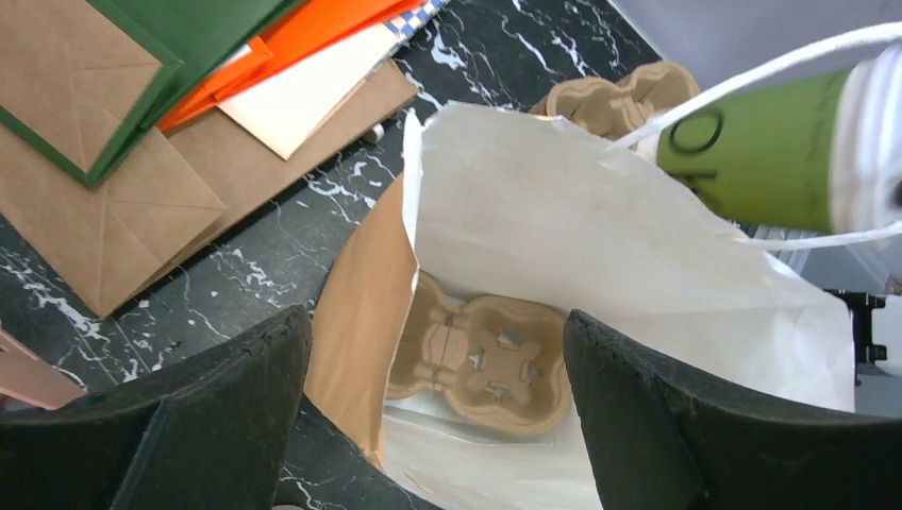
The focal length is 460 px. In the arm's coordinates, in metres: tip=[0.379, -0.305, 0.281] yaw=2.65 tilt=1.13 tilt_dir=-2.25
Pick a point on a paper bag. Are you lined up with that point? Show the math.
Paper bag: at (531, 213)
Going straight down, the gripper lands at: (327, 341)
Offset right in the image ≈ 0.081 m
Offset up in the image ≈ 0.065 m
Image right, in the arm's axes = (cos(yaw), sin(yaw)) = (cos(2.65), sin(2.65)) = (-0.882, 0.472)
Image up, in the arm's axes = (-sin(yaw), cos(yaw)) = (-0.472, -0.882)
Move = offset right × image right + offset up × image up = 0.081 × (-0.882, 0.472) + 0.065 × (-0.472, -0.882) = (-0.102, -0.019) m
New position = tip + move = (0.379, -0.305) + (-0.102, -0.019) = (0.277, -0.324) m
Distance to move = √((-0.102)² + (-0.019)²) = 0.104 m
Lined up (within 0.02 m)? 0.104 ≥ 0.02, so no
